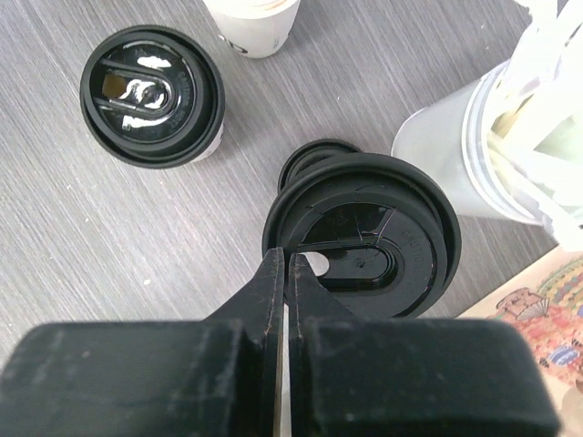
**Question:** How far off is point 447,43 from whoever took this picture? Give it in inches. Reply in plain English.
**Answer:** Close to 13.4 inches.

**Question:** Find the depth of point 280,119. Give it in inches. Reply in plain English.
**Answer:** About 13.2 inches from the camera.

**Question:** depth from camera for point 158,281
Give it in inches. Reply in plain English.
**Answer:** Maybe 13.4 inches.

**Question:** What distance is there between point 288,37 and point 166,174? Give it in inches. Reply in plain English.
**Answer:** The distance is about 6.7 inches.

